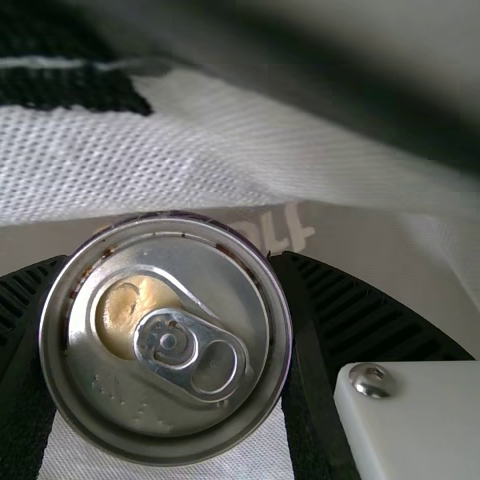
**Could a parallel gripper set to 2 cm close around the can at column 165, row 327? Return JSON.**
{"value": false}

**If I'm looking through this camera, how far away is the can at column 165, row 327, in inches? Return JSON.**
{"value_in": 3.3}

